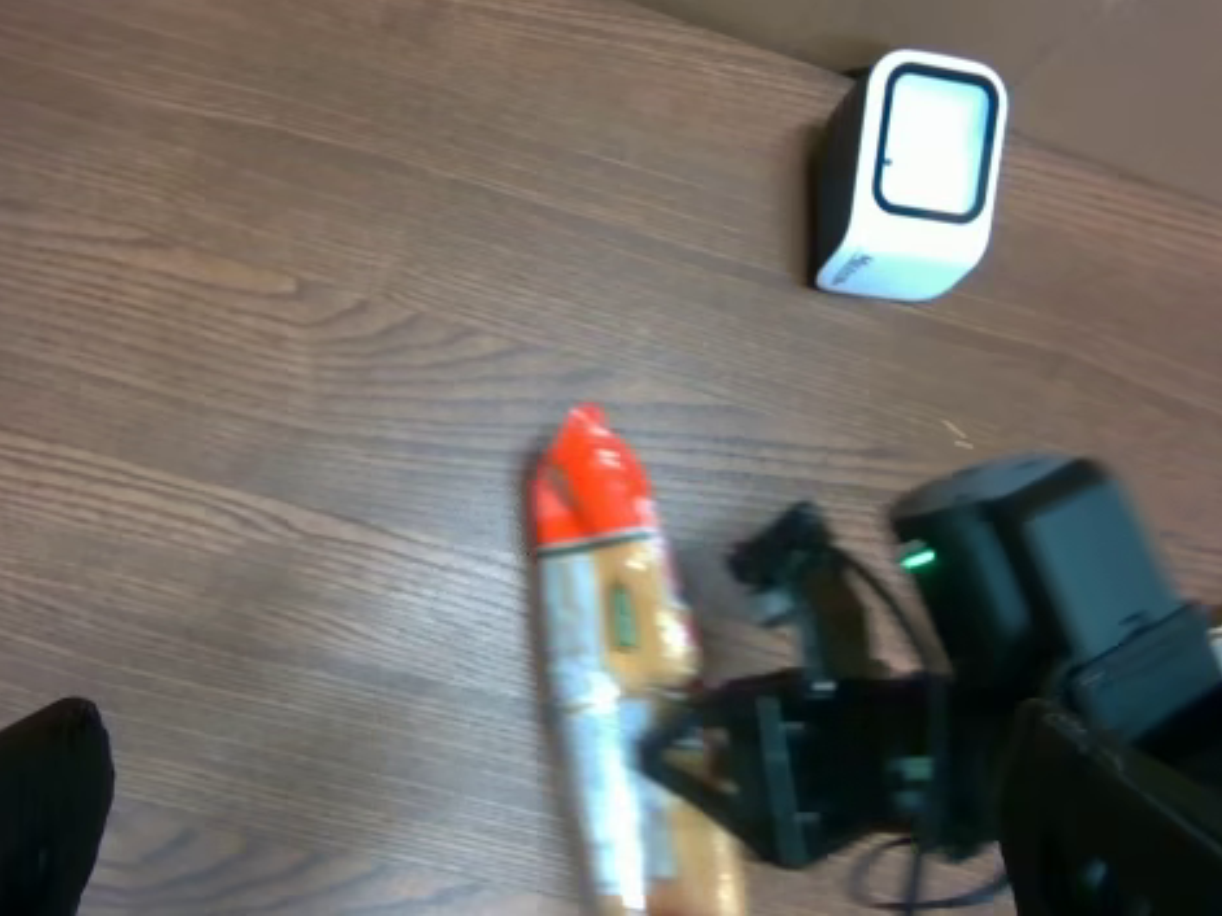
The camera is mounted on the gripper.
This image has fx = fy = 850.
The camera sees the small white barcode scanner at a depth of 47.4 cm.
The width of the small white barcode scanner is 10.2 cm.
